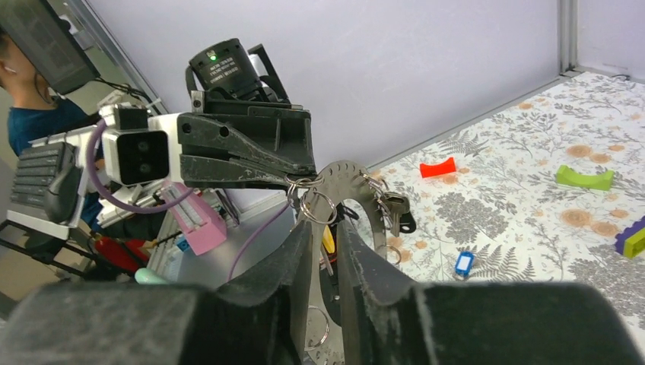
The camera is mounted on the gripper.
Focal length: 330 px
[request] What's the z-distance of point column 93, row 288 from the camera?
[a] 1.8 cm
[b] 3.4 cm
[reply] b
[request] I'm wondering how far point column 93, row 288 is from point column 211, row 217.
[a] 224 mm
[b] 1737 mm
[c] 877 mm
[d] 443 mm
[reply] c
